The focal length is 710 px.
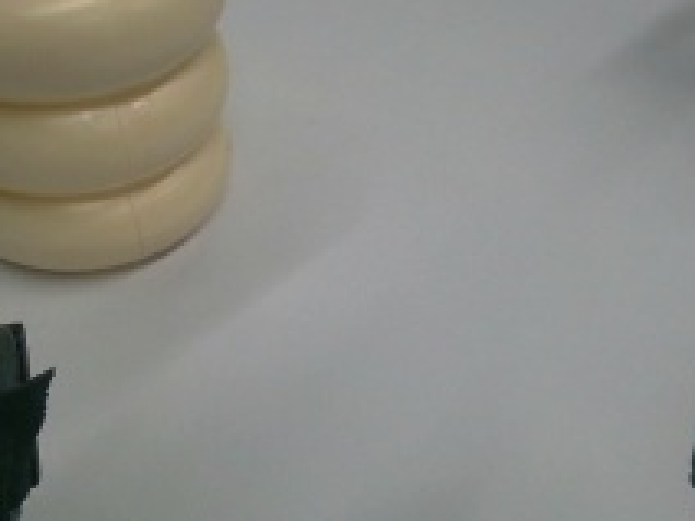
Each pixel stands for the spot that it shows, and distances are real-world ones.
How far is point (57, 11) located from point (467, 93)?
0.704 feet

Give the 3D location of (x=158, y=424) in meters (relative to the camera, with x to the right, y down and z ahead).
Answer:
(-0.055, 0.048, 0.202)

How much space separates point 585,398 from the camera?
22.8cm

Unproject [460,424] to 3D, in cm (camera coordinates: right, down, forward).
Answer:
(3.4, 5.0, 21.5)

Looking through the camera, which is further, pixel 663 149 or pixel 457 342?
pixel 663 149

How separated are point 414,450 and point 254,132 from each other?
0.524 feet

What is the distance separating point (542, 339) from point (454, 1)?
0.241 meters

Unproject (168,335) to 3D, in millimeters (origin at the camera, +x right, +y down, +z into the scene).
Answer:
(-58, 24, 225)

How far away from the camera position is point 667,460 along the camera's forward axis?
216mm

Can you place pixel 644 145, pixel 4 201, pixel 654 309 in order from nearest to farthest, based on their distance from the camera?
pixel 4 201 < pixel 654 309 < pixel 644 145

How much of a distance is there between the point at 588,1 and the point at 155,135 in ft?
1.030

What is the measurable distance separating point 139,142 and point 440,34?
0.737 feet

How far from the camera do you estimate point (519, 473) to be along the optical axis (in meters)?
0.206

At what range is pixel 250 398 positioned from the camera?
8.36 inches

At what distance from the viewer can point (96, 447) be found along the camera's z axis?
19.4 cm

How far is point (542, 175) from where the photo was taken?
30.9 cm

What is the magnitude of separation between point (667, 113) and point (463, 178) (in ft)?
0.404

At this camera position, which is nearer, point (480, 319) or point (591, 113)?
point (480, 319)

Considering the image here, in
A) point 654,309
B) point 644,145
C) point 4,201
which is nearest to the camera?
point 4,201

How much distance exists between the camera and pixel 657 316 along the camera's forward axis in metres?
0.258

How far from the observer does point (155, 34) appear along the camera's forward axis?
19.0cm

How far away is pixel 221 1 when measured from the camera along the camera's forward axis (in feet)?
0.689

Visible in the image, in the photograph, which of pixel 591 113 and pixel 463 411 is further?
pixel 591 113
